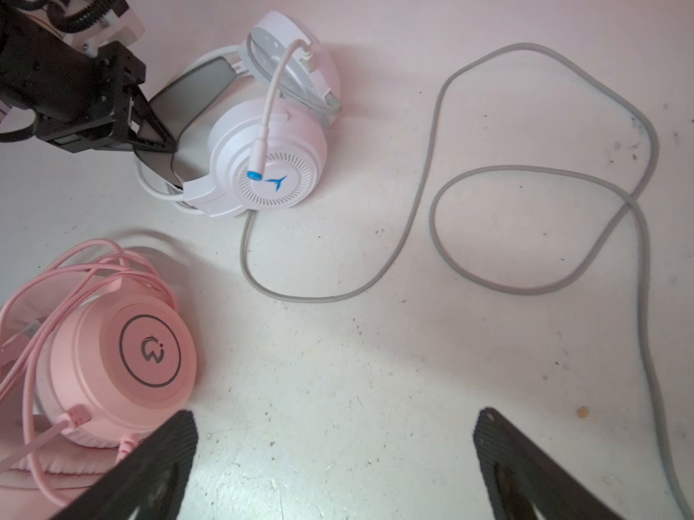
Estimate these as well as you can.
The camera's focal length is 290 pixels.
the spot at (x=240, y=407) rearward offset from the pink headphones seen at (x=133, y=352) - 4.3 cm
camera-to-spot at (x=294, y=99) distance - 25.9 cm
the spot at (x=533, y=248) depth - 23.7 cm
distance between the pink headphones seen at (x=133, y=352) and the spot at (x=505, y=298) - 27.2 cm
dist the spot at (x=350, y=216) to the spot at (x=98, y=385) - 21.3 cm
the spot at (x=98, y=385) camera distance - 16.6 cm
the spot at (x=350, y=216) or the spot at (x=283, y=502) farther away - the spot at (x=350, y=216)
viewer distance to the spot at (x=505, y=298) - 22.9 cm
